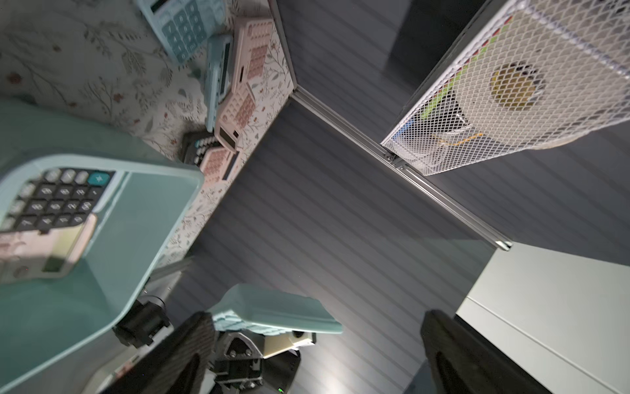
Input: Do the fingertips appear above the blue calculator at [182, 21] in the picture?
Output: no
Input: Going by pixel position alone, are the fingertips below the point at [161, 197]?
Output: yes
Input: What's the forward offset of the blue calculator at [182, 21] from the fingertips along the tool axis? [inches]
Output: about 12.2 inches
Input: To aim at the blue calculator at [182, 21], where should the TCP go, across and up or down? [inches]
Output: 7.1 inches left; 6.0 inches up
